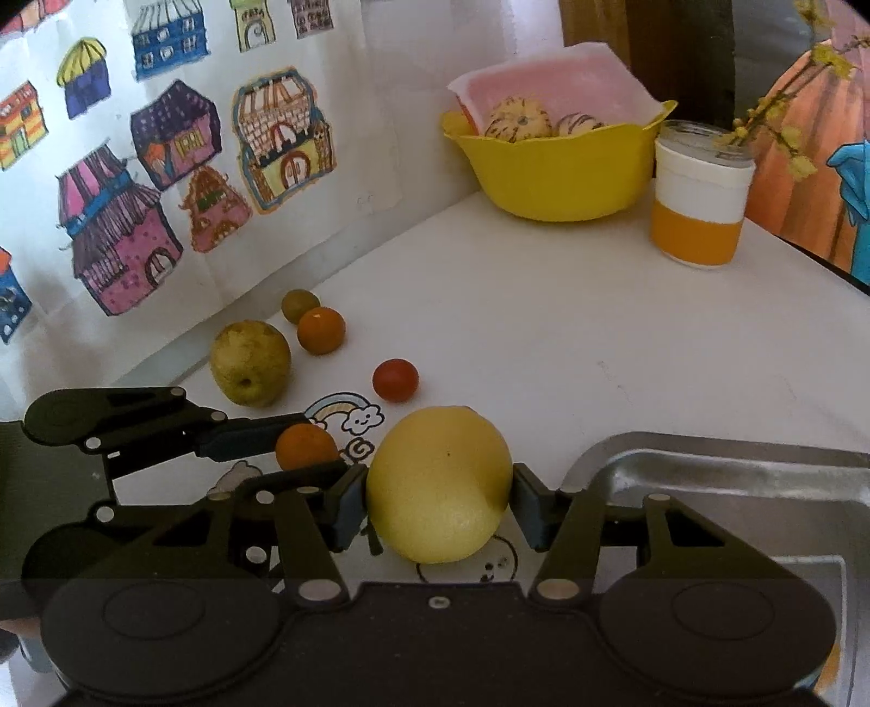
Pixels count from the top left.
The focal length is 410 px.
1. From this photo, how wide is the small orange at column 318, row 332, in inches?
I'd say 1.3 inches.
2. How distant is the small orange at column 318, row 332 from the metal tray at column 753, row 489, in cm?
26.9 centimetres or so.
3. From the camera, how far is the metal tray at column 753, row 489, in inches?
About 5.7 inches.
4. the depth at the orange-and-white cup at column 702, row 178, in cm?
Roughly 22.0 centimetres.
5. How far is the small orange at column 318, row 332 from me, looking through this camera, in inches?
Roughly 10.2 inches from the viewpoint.
